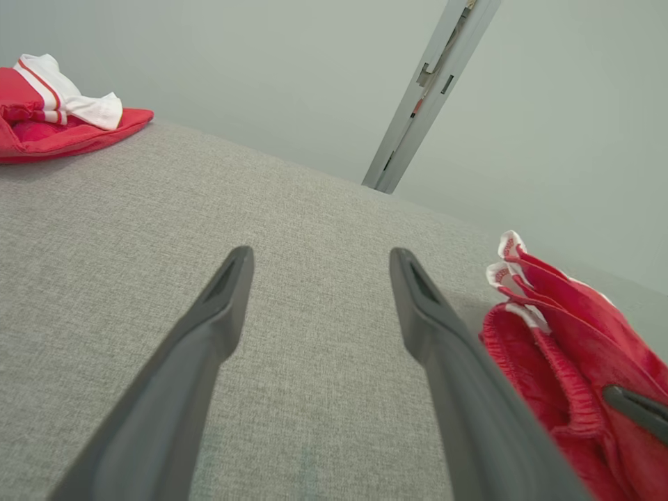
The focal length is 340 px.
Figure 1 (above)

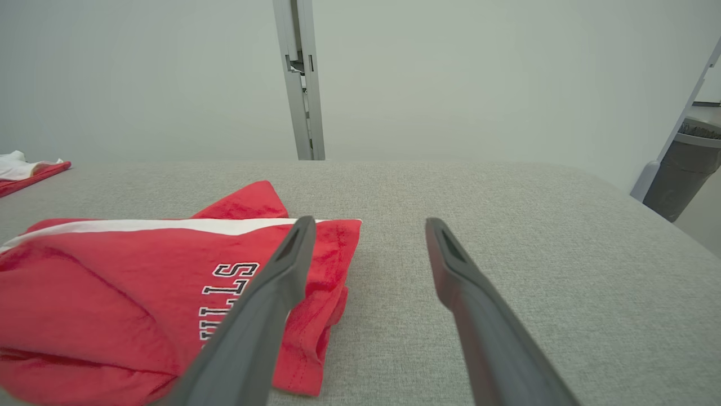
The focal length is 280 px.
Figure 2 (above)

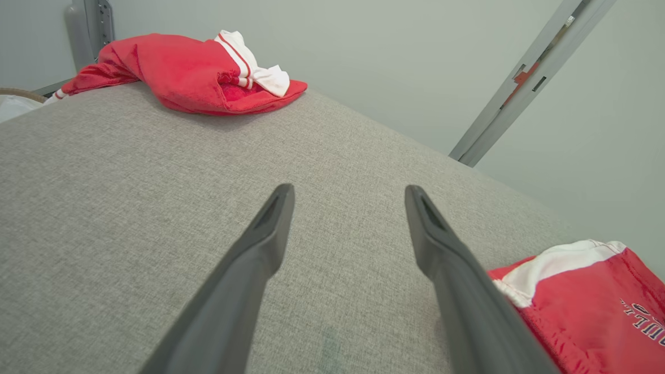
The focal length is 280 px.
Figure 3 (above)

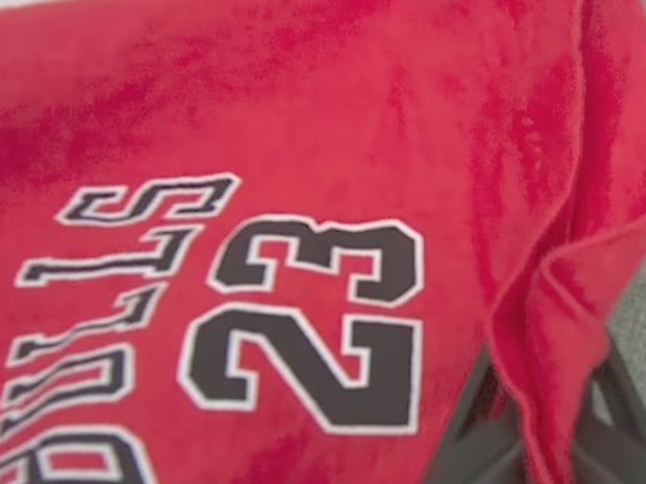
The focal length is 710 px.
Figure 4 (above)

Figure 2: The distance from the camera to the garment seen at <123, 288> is 0.167 m.
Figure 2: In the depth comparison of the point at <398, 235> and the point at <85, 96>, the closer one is the point at <398, 235>.
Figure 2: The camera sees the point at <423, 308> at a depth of 0.214 m.
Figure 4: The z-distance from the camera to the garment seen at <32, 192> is 0.135 m.
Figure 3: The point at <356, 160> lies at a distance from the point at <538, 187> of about 0.648 m.
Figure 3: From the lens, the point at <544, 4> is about 0.479 m away.
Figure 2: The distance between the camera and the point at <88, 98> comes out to 0.691 m.
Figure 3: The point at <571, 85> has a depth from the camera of 0.544 m.
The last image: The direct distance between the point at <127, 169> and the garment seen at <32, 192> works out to 0.015 m.
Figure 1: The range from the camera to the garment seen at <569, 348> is 0.202 m.
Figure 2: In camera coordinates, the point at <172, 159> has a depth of 0.778 m.
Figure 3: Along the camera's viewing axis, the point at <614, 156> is 0.600 m out.
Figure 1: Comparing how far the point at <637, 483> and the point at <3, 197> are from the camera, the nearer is the point at <637, 483>.
